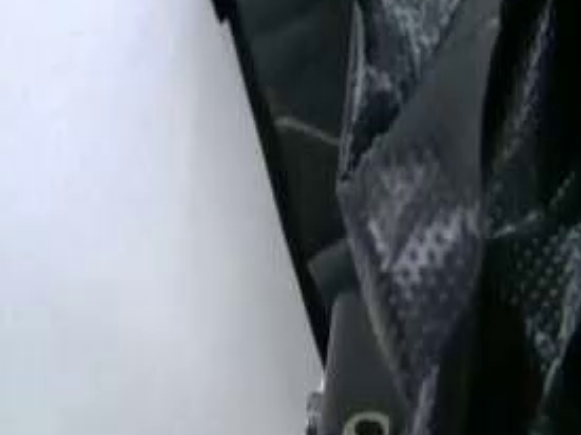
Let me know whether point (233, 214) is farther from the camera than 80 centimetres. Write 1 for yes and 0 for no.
0

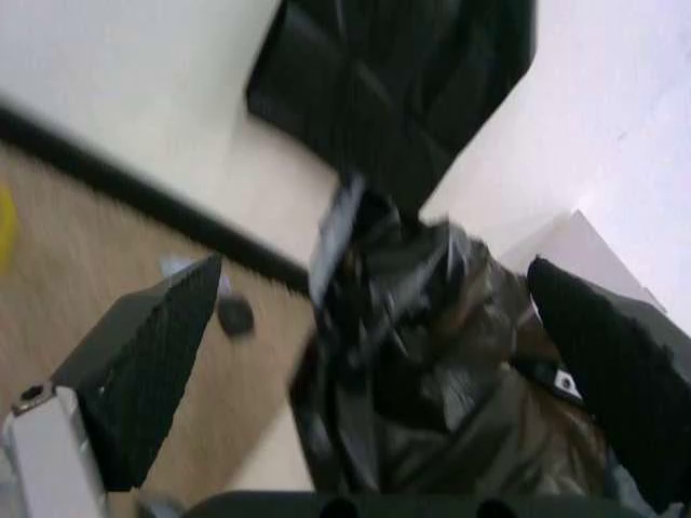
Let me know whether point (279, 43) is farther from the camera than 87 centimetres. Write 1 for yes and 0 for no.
0

